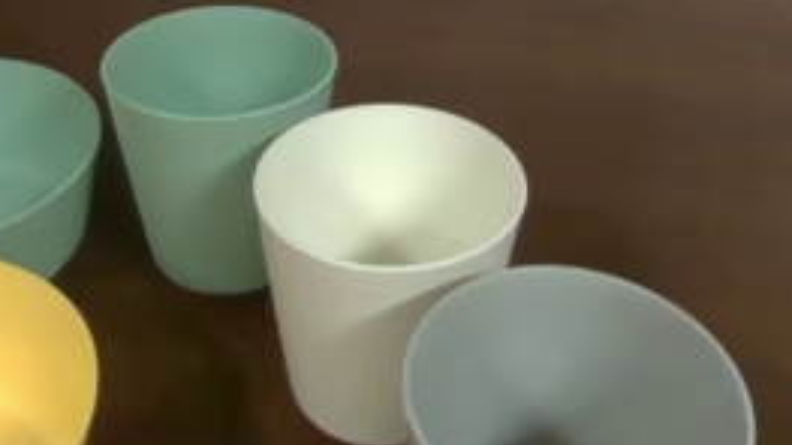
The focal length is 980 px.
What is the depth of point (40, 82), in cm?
38.8
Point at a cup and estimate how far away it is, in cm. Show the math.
Location: (215, 76)
Opposite edges: (154, 256), (243, 7)
Apparent size = √((243 − 154)² + (256 − 7)²) = 264 px
True size ≈ 9.6 cm
Depth = focal length × true size ÷ apparent size = 980 × 9.6 ÷ 264 = 35.6 cm
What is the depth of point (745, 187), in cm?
42.4
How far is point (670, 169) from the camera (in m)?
0.433
